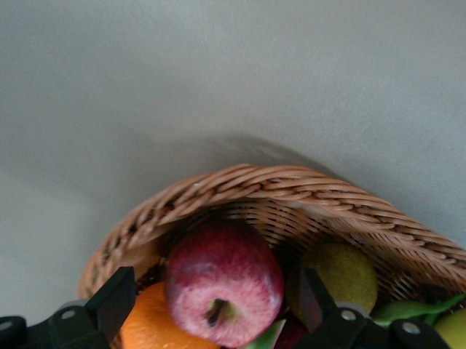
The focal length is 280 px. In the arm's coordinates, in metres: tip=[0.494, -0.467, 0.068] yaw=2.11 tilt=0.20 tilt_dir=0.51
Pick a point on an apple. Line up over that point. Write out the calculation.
Apple: pixel (226, 285)
Where the gripper would land: (217, 284)
Gap right in the image ≈ 0.006 m
Gap up in the image ≈ 0.008 m
Image right, in the arm's axes = (cos(yaw), sin(yaw)) = (cos(2.11), sin(2.11)) = (-0.513, 0.858)
Image up, in the arm's axes = (-sin(yaw), cos(yaw)) = (-0.858, -0.513)
Move = gap right × image right + gap up × image up = 0.006 × (-0.513, 0.858) + 0.008 × (-0.858, -0.513) = (-0.010, 0.001) m
Target = tip + move = (0.494, -0.467) + (-0.010, 0.001) = (0.484, -0.466) m
Length of the move = √((-0.010)² + 0.001²) = 0.010 m
Lined up already (within 0.02 m)? 0.010 < 0.02, so yes
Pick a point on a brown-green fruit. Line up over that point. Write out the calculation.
Brown-green fruit: pixel (346, 272)
Where the gripper would land: (217, 284)
Gap right in the image ≈ 0.088 m
Gap up in the image ≈ -0.013 m (measured in the arm's xy plane; from this camera angle, the point appears above the landing spot)
Image right, in the arm's axes = (cos(yaw), sin(yaw)) = (cos(2.11), sin(2.11)) = (-0.513, 0.858)
Image up, in the arm's axes = (-sin(yaw), cos(yaw)) = (-0.858, -0.513)
Move = gap right × image right + gap up × image up = 0.088 × (-0.513, 0.858) + (-0.013) × (-0.858, -0.513) = (-0.034, 0.082) m
Target = tip + move = (0.494, -0.467) + (-0.034, 0.082) = (0.460, -0.385) m
Length of the move = √((-0.034)² + 0.082²) = 0.089 m
Lined up already (within 0.02 m)? 0.089 ≥ 0.02, so no
